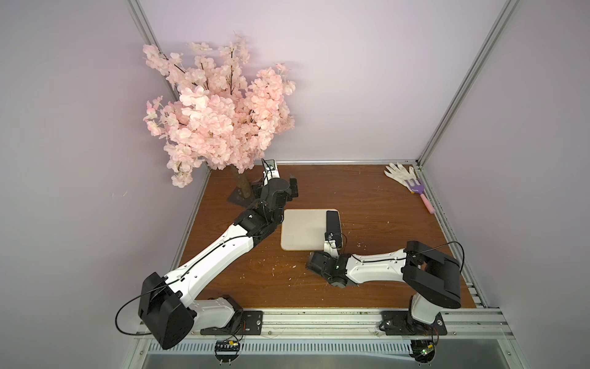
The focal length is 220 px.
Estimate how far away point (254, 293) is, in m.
0.82
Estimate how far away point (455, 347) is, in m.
0.71
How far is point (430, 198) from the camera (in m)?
1.11
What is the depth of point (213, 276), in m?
0.47
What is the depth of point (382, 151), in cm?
126.2
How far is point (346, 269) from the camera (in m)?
0.61
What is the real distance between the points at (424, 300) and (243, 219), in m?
0.48
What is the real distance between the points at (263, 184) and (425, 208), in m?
0.79
